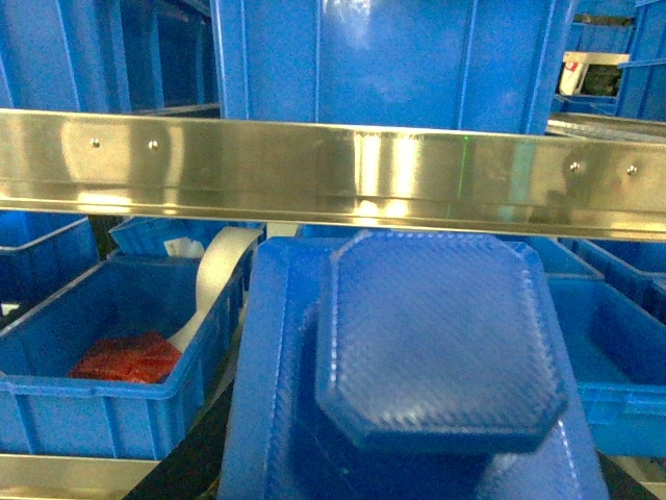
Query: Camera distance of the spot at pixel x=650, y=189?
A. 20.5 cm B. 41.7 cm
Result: B
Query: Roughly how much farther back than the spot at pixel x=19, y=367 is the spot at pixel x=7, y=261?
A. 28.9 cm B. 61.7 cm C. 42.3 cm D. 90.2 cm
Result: A
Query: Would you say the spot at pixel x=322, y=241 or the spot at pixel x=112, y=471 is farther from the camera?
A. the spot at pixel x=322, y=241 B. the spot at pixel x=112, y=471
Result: B
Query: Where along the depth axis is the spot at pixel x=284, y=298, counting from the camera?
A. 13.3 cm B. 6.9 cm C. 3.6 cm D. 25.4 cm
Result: B
